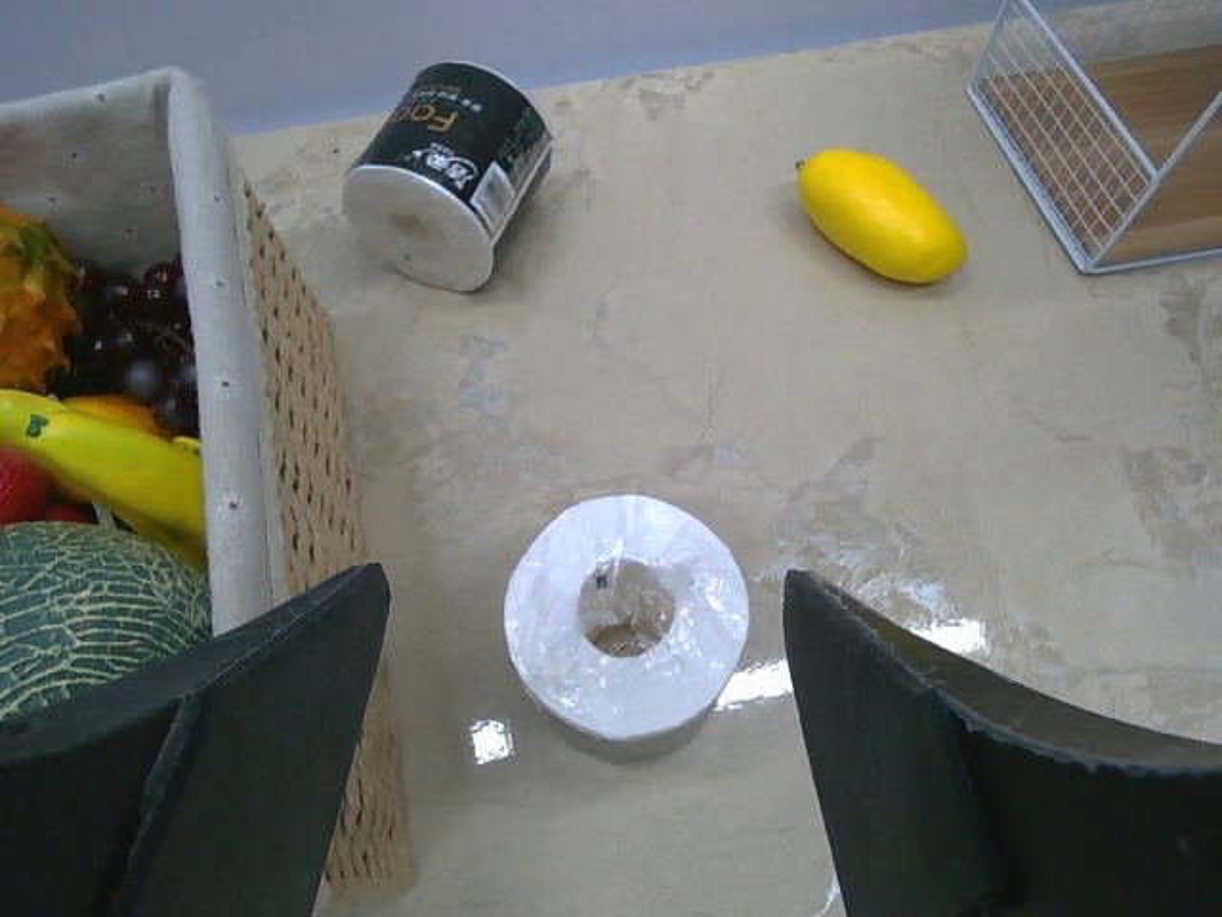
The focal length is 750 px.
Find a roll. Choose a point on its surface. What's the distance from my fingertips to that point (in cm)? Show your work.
Where the fingertips would meet: pixel (581, 587), depth ≈ 14.8 cm
Roll: pixel (625, 597), depth ≈ 30.1 cm
Forward = object depth - fingertip depth = 30.1 - 14.8 = 15.3 cm
Right of the fingertips ≈ 0.9 cm
Down from the fingertips ≈ 2.9 cm
Distance = √(forward² + right² + down²) = √(15.3² + 0.9² + 2.9²) = 15.6 cm
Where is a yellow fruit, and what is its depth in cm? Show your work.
Pixel: (863, 201)
Edges: (813, 157), (944, 276)
Size in pixels = √((944 - 813)² + (276 - 157)²) = 177 px
Actual size ≈ 11.6 cm
Distance from the camera = focal length × actual size / size in pixels = 750 × 11.6 / 177 = 49.2 cm
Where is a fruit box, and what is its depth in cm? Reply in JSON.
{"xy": [125, 163], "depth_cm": 35.3}
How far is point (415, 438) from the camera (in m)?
0.452
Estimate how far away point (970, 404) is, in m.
0.458
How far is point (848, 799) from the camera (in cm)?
10.9
